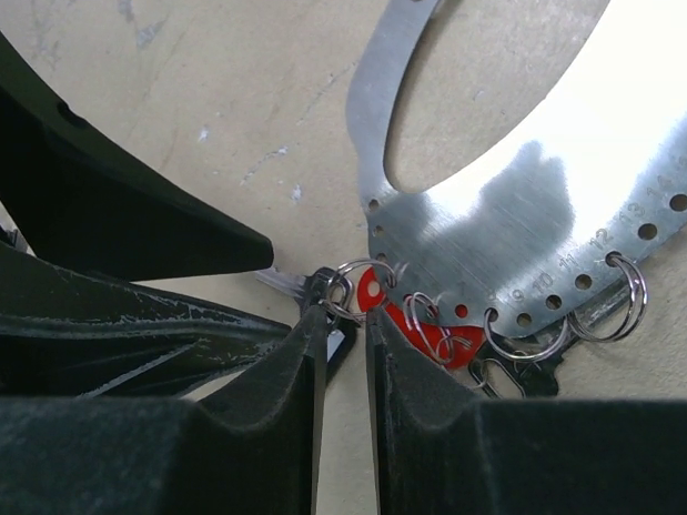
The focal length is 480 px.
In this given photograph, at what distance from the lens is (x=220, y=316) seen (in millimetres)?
137

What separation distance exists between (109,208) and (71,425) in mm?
123

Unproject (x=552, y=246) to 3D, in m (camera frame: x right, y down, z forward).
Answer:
(0.060, -0.003, 0.137)

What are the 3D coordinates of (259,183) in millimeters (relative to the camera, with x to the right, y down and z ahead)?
(-37, -32, 211)

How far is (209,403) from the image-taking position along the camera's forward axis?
7.7 cm

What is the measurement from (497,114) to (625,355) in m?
0.08

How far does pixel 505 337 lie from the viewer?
14.2 centimetres

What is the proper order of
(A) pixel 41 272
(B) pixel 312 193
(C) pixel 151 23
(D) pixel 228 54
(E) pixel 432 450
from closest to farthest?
(E) pixel 432 450 < (A) pixel 41 272 < (B) pixel 312 193 < (D) pixel 228 54 < (C) pixel 151 23

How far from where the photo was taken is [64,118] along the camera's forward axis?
130 millimetres

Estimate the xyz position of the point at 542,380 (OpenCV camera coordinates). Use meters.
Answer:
(0.056, 0.035, 0.135)

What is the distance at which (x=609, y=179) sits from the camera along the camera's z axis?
127 mm

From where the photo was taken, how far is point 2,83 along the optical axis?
11.3 centimetres

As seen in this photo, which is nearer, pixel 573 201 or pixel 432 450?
pixel 432 450

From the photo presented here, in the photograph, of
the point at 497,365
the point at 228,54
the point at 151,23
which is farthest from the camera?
the point at 151,23

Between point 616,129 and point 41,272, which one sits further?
point 616,129

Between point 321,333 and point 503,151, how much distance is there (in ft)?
0.25

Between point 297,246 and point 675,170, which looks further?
point 297,246

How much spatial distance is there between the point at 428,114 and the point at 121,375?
12.5 centimetres

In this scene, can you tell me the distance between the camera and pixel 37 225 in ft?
0.47

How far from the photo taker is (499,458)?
1.28 inches

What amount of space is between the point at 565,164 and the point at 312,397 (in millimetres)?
94

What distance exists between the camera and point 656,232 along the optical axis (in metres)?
0.12

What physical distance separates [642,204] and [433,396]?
85 millimetres
